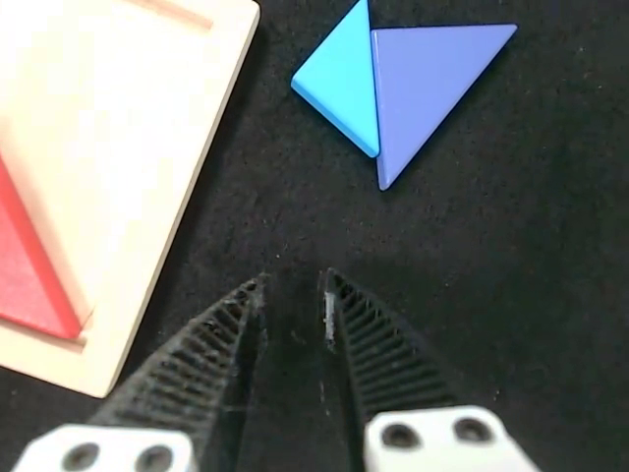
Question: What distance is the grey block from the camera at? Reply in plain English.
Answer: There isn't a grey block in this view.

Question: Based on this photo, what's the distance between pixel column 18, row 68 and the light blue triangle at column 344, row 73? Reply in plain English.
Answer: Pixel column 18, row 68 and the light blue triangle at column 344, row 73 are 9.8 cm apart.

